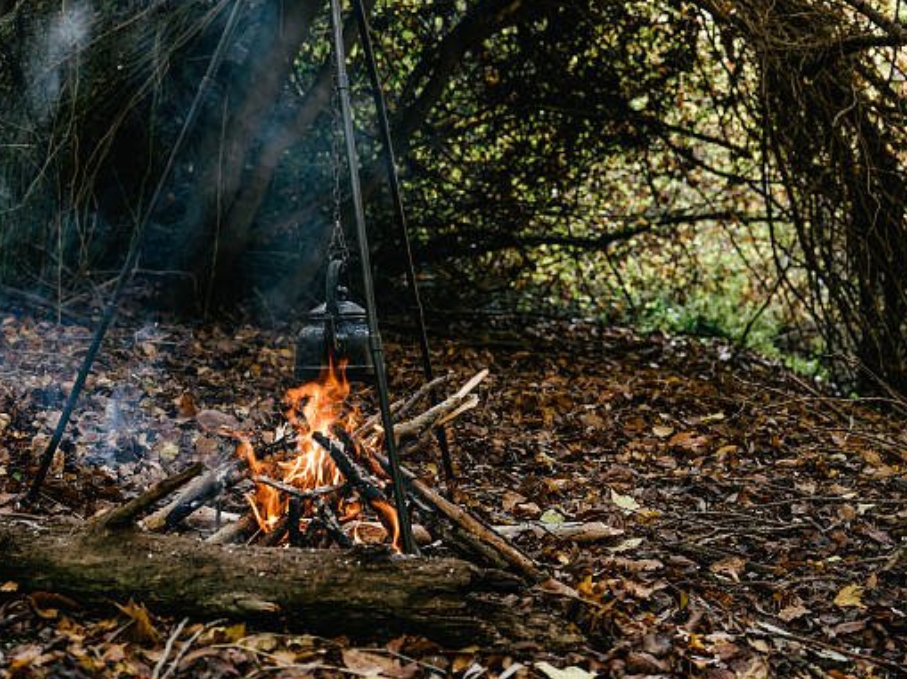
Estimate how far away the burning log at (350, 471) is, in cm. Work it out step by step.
Edge pixels: (313, 433), (379, 501)
Real size ≈ 35.4 cm
Size in pixels = √((379 - 313)² + (501 - 433)²) = 95 px
Focal length ≈ 1000 px
Distance from the camera = focal length · real size / size in pixels = 1000 · 35.4 / 95 = 372.6 cm
